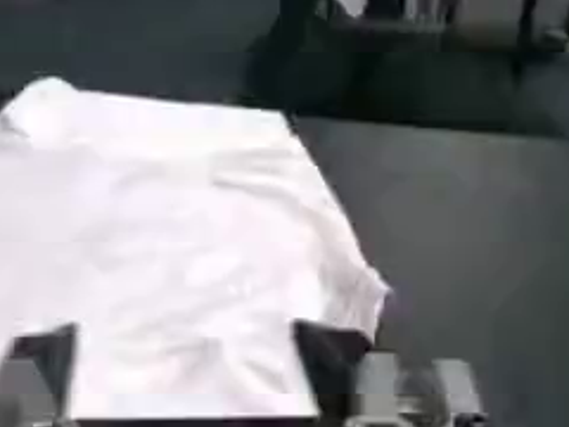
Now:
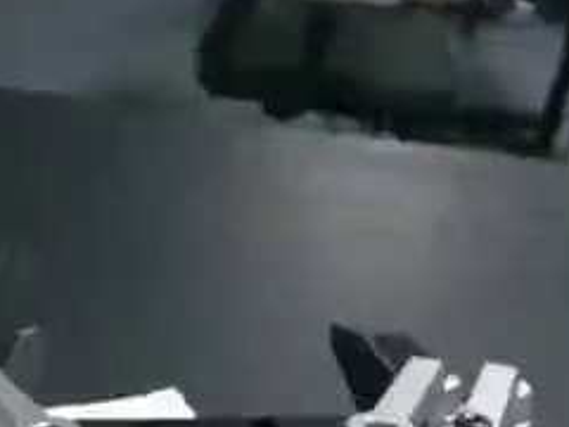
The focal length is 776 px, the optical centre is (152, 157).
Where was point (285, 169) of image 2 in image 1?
[338, 159]
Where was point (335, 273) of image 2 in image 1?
[397, 251]
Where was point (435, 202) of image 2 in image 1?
[498, 186]
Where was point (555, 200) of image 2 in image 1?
out of view
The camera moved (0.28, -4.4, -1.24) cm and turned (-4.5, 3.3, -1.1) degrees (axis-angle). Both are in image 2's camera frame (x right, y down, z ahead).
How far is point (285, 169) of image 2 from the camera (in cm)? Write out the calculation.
In image 1: (338, 159)
Lens distortion: small
Without the rotation = (338, 159) rotated by (4.5, -3.3, 1.1) degrees = (292, 101)
Shift in y = 101 - 169 = -68 px
Pixels from centre = 101 - 157 = -56 px
Depth = (focal length * move down - pixels from centre * move ahead) / shift = (776 * (-4.4) - (-56) * (-1.24)) / (-68) = (-3414.4 - 69.44) / (-68) = -3483.84 / (-68) = 51.2 cm
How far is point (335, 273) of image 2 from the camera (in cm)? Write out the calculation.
In image 1: (397, 251)
Lens distortion: small
Without the rotation = (397, 251) rotated by (4.5, -3.3, 1.1) degrees = (346, 193)
Shift in y = 193 - 273 = -80 px
Pixels from centre = 193 - 157 = 36 px
Depth = (focal length * move down - pixels from centre * move ahead) / shift = (776 * (-4.4) - 36 * (-1.24)) / (-80) = (-3414.4 - (-44.64)) / (-80) = -3369.76 / (-80) = 42.1 cm
